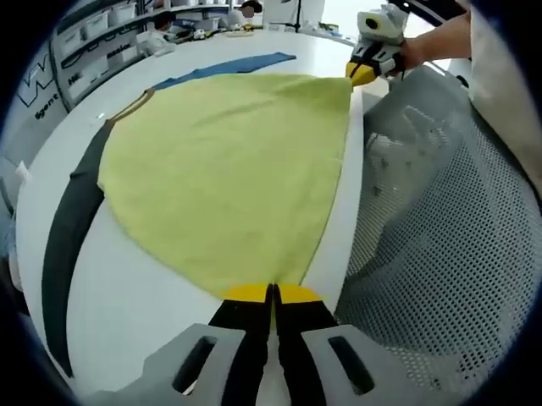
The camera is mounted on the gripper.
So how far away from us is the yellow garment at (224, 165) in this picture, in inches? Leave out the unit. 7.1
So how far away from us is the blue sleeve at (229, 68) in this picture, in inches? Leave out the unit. 13.6
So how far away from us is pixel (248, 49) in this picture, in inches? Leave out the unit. 19.5
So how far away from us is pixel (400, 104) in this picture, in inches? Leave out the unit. 7.6
